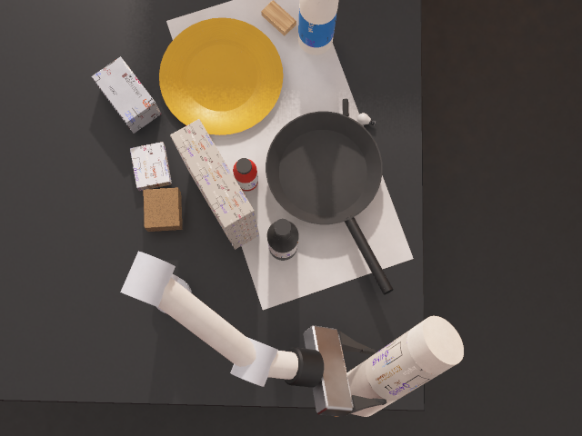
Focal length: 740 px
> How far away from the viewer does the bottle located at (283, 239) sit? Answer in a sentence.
I'd estimate 134 cm.
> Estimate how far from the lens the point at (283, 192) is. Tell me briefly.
154 cm, roughly.
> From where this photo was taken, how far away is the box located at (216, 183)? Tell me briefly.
Maybe 128 cm.
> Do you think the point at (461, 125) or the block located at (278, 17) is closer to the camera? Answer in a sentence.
The block located at (278, 17) is closest.
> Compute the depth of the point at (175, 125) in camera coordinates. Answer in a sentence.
I'd estimate 158 cm.
